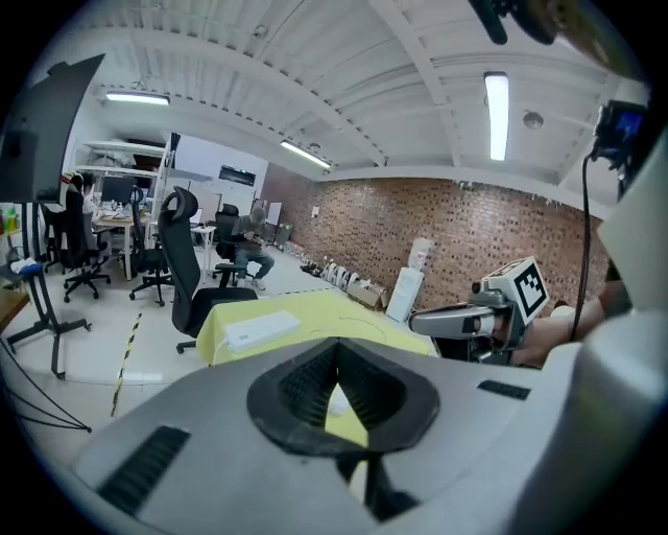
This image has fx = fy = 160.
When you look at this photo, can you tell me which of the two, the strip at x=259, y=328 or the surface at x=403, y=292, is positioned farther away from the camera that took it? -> The surface at x=403, y=292
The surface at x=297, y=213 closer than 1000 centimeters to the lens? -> Yes
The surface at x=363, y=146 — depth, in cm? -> 250.9 centimeters
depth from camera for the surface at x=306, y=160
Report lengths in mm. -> 3796 millimeters
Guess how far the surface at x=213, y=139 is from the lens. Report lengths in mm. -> 2349 millimeters
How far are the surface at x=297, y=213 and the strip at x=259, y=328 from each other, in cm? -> 506.1 centimeters
